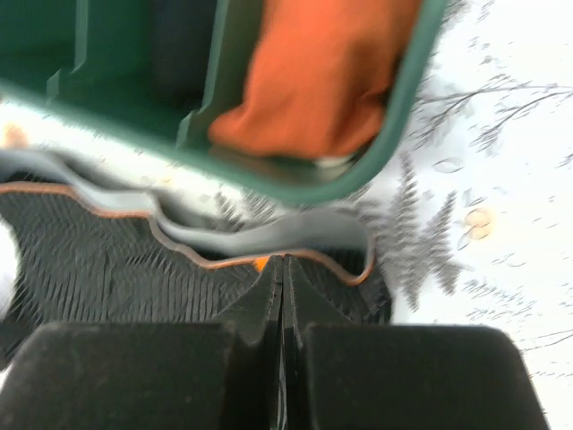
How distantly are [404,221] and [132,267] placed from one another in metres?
0.179

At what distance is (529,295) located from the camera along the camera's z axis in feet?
0.504

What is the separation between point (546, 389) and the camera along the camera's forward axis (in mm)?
160

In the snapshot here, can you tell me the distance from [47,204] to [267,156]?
0.207 meters

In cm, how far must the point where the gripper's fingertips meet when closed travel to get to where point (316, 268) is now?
3.6

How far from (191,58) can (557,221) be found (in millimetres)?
161

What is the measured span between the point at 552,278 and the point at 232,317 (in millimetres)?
143

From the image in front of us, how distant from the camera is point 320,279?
0.180 m

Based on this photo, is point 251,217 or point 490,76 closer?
point 490,76

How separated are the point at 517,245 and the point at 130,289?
9.11 inches

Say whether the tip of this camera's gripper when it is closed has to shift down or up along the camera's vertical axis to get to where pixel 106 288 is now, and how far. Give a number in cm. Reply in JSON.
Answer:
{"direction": "down", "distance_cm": 3.0}

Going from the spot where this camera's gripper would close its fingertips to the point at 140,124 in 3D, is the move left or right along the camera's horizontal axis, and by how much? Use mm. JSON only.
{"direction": "left", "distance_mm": 47}

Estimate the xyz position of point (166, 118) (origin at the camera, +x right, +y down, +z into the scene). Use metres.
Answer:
(-0.043, -0.036, 0.126)

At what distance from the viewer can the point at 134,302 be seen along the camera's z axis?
0.244m

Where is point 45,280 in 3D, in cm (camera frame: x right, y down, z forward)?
(-18.8, 4.8, 27.1)

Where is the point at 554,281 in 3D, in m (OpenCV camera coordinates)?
(0.114, 0.027, 0.149)

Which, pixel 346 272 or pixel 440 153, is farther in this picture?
pixel 346 272

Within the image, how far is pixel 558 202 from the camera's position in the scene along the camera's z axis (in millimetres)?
141

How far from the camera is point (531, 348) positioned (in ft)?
0.520

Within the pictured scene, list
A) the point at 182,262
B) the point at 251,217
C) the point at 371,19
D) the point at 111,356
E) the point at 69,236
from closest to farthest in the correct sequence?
the point at 111,356 → the point at 371,19 → the point at 251,217 → the point at 182,262 → the point at 69,236

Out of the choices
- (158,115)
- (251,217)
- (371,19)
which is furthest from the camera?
(251,217)

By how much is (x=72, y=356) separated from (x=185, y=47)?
5.07 inches

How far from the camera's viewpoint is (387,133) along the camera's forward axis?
0.081m

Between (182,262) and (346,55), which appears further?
(182,262)

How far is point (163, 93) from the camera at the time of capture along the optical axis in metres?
0.142

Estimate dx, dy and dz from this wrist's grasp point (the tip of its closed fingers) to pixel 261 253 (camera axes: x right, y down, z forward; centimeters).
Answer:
(-1.3, 0.0, 4.8)

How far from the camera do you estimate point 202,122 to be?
0.373 feet
